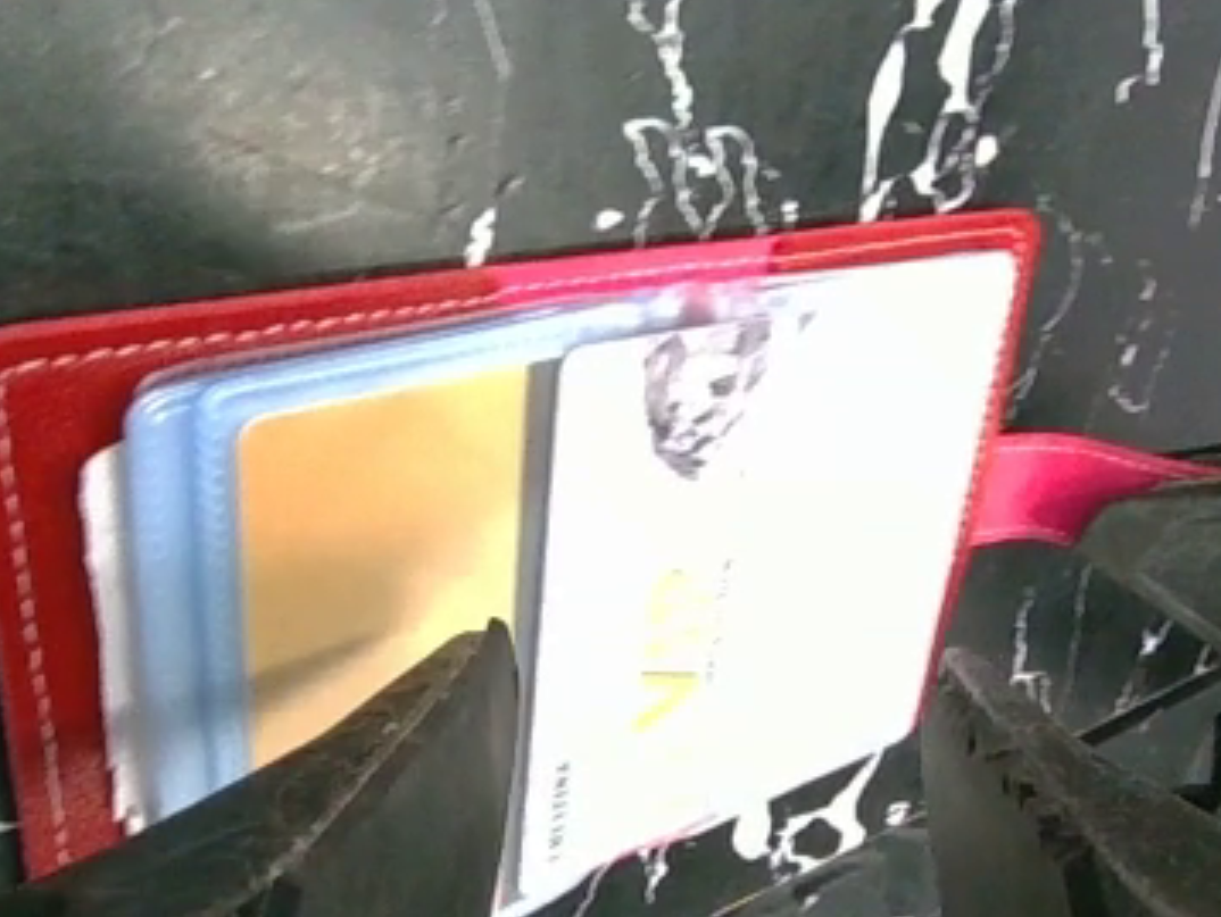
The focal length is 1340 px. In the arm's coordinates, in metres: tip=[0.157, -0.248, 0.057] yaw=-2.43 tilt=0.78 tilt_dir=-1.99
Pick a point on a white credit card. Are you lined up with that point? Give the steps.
White credit card: pixel (758, 475)
Going straight down, the gripper lands at: (543, 548)
Offset right in the image ≈ 0.036 m
Offset up in the image ≈ -0.004 m
Image right, in the arm's axes = (cos(yaw), sin(yaw)) = (cos(-2.43), sin(-2.43)) = (-0.757, -0.653)
Image up, in the arm's axes = (-sin(yaw), cos(yaw)) = (0.653, -0.757)
Move = offset right * image right + offset up * image up = 0.036 * (-0.757, -0.653) + (-0.004) * (0.653, -0.757) = (-0.030, -0.020) m
New position = tip + move = (0.157, -0.248) + (-0.030, -0.020) = (0.127, -0.268) m
Distance to move = sqrt((-0.030)^2 + (-0.020)^2) = 0.036 m
Lined up (within 0.02 m)? 0.036 >= 0.02, so no
